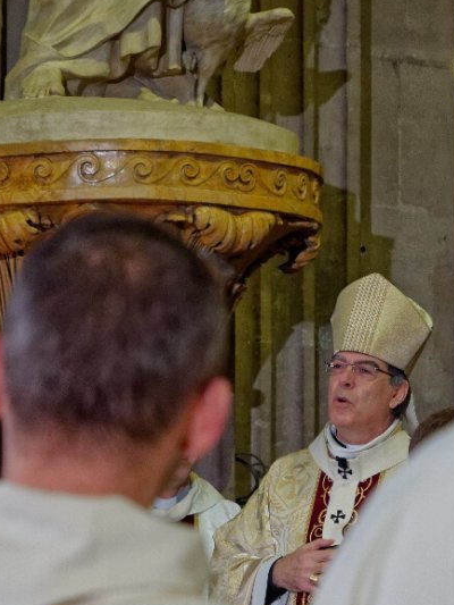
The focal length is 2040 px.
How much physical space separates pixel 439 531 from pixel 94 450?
35 cm

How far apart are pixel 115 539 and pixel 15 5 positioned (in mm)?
4428

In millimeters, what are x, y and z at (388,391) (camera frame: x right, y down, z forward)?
(401, 219, 5031)

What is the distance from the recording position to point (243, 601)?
475 centimetres

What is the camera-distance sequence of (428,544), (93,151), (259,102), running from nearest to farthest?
(428,544) → (93,151) → (259,102)

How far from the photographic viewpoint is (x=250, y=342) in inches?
263

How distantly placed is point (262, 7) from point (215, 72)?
1.30 m

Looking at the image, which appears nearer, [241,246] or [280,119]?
[241,246]

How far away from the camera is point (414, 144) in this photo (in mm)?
7025

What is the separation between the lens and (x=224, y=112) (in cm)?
510

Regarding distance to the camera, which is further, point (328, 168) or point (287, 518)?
point (328, 168)

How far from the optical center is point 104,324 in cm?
181

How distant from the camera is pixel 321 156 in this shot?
687 cm

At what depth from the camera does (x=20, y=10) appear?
6018 mm

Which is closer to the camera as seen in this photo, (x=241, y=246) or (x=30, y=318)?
(x=30, y=318)

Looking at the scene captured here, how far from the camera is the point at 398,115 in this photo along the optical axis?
7.03m

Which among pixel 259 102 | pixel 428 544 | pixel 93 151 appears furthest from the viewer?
pixel 259 102

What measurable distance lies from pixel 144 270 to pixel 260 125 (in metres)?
3.35

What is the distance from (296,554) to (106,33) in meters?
1.58

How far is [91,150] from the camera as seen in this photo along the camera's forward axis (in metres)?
4.88

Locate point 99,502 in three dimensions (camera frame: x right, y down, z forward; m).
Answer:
(-0.11, 0.17, 1.77)

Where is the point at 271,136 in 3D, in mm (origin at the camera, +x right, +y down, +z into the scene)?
(114, -421, 5181)

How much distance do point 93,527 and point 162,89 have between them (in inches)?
152
